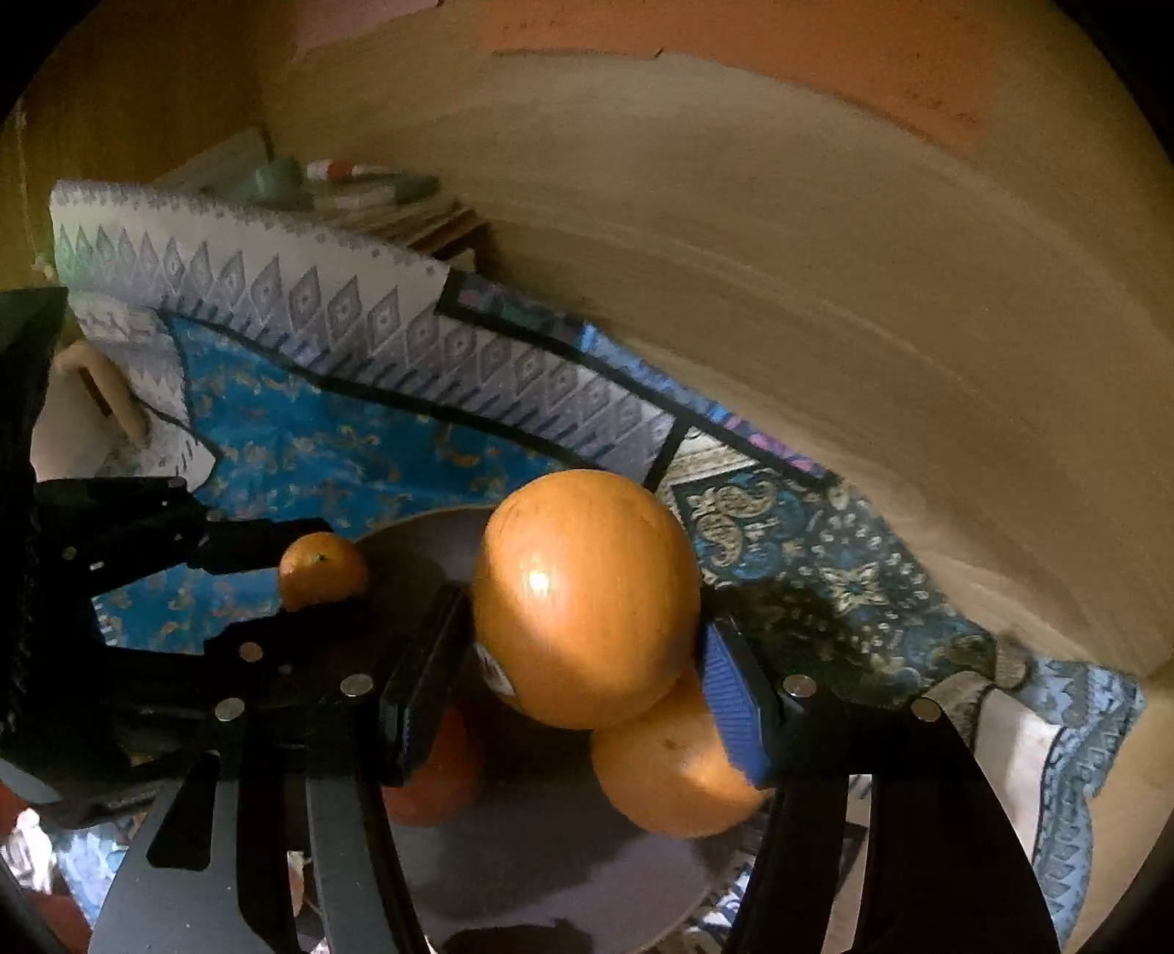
need width of the orange near x=585, y=577 around 0.050 m
Report the depth value at the orange near x=585, y=577. around 0.085 m
How far into the scene is the red tomato near x=446, y=783, counting from the camera? around 0.107 m
